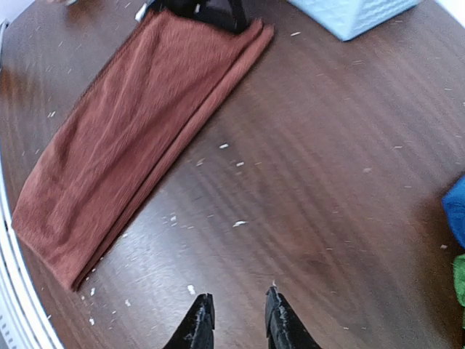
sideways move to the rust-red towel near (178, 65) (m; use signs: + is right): -0.06
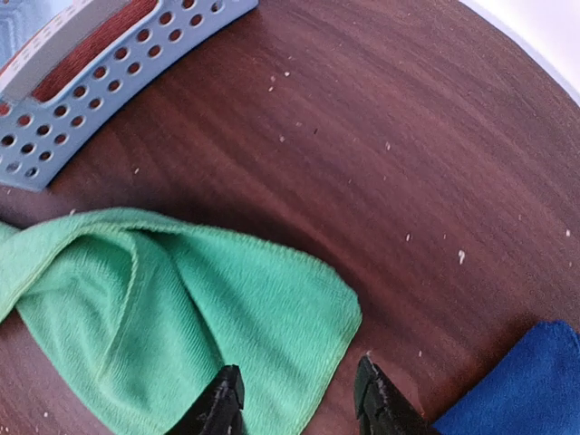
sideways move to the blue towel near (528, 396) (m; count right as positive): 0.11
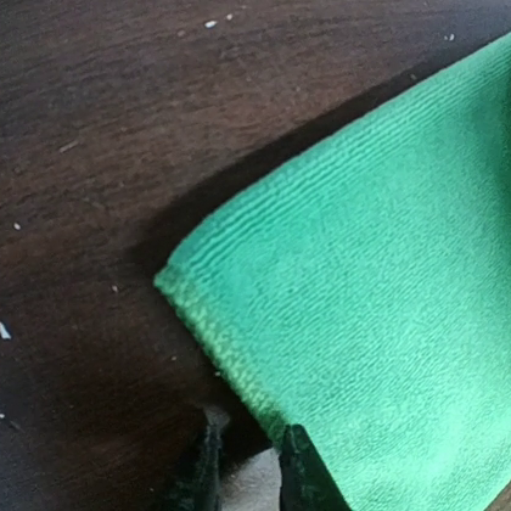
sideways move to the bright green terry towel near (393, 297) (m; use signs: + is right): 0.04
